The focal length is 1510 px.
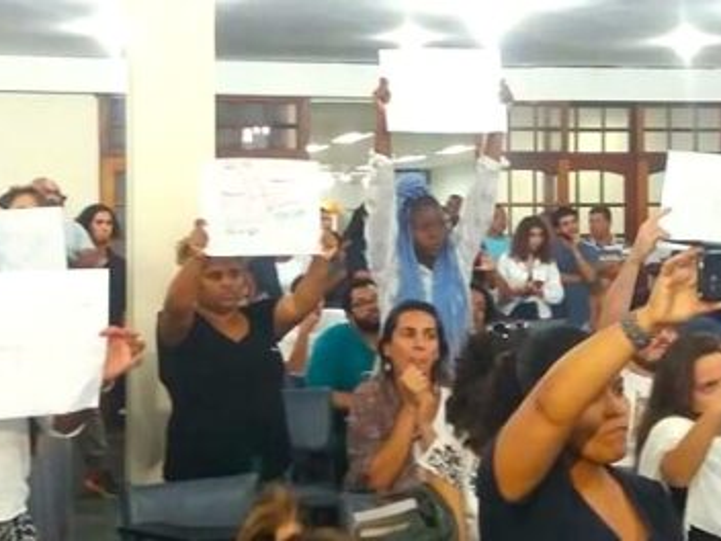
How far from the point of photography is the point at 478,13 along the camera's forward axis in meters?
9.38

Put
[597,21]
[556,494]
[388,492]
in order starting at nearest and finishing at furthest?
[556,494]
[388,492]
[597,21]

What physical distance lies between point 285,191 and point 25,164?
7.00 metres

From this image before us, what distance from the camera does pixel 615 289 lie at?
406cm

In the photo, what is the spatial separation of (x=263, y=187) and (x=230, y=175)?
97mm

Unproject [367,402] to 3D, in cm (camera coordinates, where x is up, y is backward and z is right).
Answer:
(-34, -385, 2)

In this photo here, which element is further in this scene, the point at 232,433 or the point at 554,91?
the point at 554,91

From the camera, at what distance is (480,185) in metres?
4.75

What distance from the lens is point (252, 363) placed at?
4.17 m

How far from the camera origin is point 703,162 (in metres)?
4.20

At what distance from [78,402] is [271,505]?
2.17ft

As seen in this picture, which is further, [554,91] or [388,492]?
[554,91]

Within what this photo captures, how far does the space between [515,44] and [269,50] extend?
68.4 inches

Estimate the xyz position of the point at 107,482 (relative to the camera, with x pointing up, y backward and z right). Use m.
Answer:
(-0.91, -6.50, -1.09)

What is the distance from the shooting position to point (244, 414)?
4.16 metres

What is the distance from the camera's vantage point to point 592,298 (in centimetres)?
852

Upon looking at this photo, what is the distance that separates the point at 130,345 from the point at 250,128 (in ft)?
27.0

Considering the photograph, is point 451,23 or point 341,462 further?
point 451,23

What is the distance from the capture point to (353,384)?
4.95m

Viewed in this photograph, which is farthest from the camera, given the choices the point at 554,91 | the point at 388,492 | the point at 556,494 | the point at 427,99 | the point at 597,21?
the point at 554,91

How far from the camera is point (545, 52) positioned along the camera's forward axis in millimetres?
10786

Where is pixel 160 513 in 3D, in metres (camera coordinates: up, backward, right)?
(-0.59, -3.64, -0.48)

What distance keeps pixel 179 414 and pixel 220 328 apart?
26 cm
